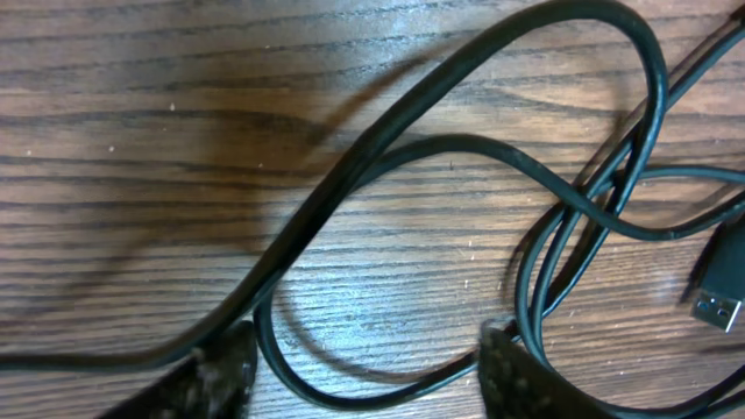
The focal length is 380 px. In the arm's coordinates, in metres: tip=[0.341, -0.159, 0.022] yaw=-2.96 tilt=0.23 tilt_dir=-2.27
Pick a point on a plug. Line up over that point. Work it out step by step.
Plug: at (717, 303)
Going straight down, the gripper lands at: (354, 284)
Offset right in the picture ~ 0.137 m
Offset up in the picture ~ -0.015 m
Picture right, in the arm's axes = (cos(yaw), sin(yaw)) = (cos(-2.96), sin(-2.96)) = (-0.984, -0.181)
Picture up, in the arm's axes = (-sin(yaw), cos(yaw)) = (0.181, -0.984)
Move = offset right * picture right + offset up * picture up = 0.137 * (-0.984, -0.181) + (-0.015) * (0.181, -0.984) = (-0.138, -0.010) m
Goal = tip + move = (0.341, -0.159) + (-0.138, -0.010) = (0.203, -0.169) m
Length of the move = sqrt((-0.138)**2 + (-0.010)**2) = 0.138 m
Lined up already (within 0.02 m)? 0.138 >= 0.02, so no
